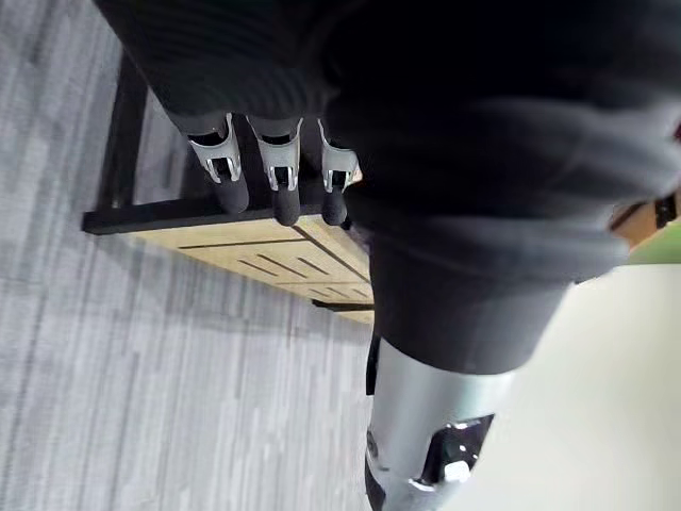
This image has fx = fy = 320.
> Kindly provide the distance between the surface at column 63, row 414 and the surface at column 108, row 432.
11.4 centimetres
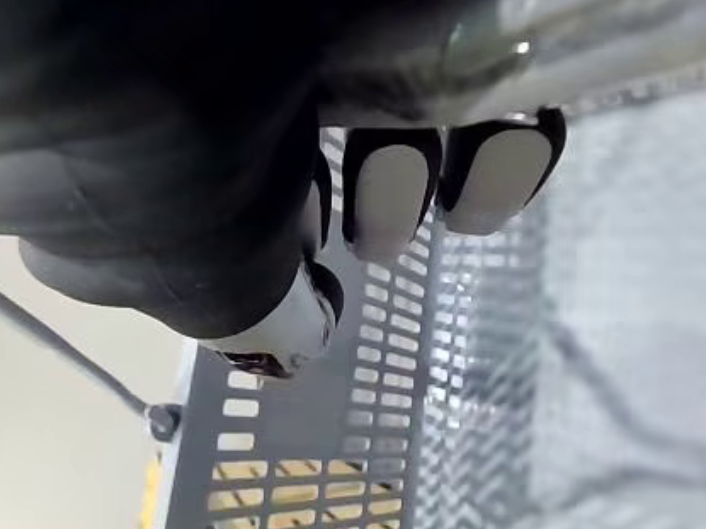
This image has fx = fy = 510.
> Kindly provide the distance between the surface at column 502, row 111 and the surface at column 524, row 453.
26.6 centimetres
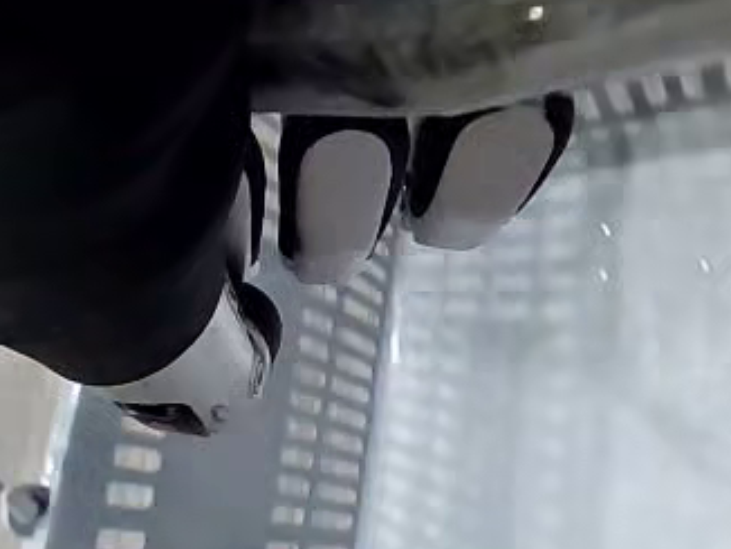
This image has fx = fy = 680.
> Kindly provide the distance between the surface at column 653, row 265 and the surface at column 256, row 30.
27.3 centimetres
